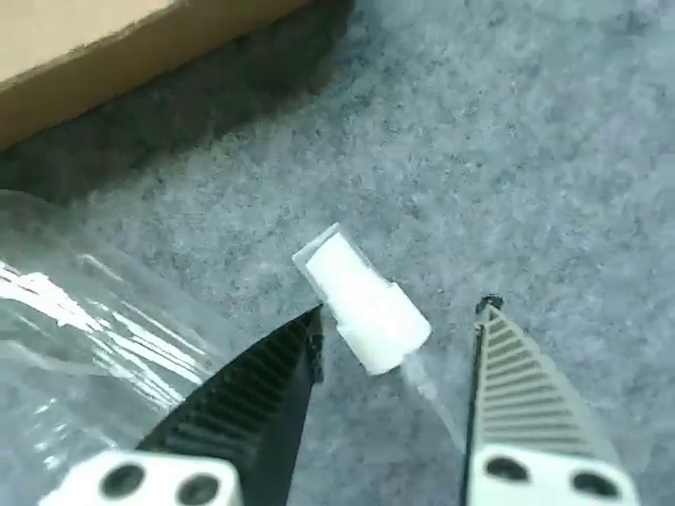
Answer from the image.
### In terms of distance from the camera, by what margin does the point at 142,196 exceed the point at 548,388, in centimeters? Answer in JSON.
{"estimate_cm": 4.7}

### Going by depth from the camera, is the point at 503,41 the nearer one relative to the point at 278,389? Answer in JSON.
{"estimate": false}

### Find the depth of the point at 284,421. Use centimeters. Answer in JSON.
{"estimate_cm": 10.1}

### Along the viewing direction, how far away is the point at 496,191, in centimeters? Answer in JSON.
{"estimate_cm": 14.4}

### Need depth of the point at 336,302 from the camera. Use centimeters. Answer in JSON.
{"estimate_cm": 13.7}

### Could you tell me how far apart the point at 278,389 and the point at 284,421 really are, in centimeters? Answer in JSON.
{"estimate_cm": 0.7}

